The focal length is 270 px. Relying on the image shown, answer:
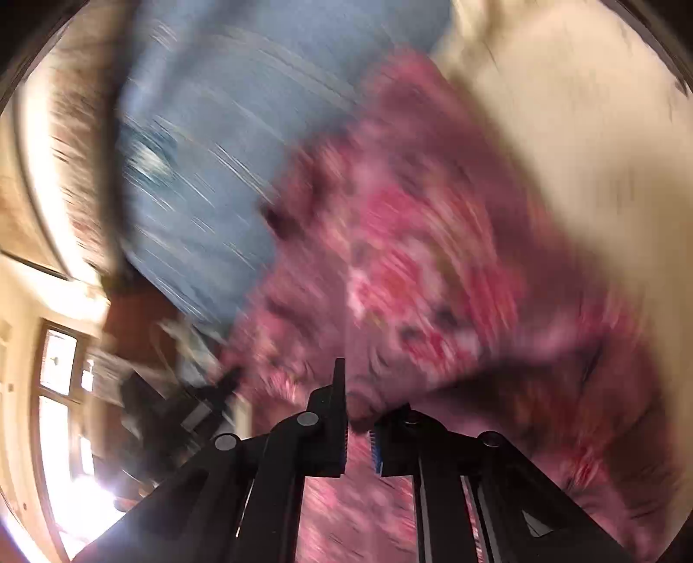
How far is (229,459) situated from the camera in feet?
0.185

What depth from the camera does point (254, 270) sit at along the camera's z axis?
16.61 inches

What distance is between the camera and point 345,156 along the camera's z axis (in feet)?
0.747

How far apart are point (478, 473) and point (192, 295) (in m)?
0.636

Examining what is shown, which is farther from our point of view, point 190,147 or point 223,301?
point 223,301

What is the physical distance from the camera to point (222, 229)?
0.371m

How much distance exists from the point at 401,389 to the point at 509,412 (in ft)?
0.168

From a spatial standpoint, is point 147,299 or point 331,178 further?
point 147,299

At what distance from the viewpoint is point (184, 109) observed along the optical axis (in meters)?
0.226

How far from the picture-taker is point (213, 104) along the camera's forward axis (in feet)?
0.730

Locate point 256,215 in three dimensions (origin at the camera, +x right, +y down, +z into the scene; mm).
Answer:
(-125, -108, 335)

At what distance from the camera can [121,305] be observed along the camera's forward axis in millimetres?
655

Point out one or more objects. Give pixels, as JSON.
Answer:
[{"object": "window", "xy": [56, 364]}]

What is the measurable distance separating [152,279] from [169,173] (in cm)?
38.9

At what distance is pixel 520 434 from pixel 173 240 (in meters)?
0.560

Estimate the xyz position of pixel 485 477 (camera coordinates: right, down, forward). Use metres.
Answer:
(0.035, 0.047, 0.050)

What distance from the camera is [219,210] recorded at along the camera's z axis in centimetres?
34.5

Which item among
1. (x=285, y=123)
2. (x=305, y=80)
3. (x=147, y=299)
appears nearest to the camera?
(x=305, y=80)
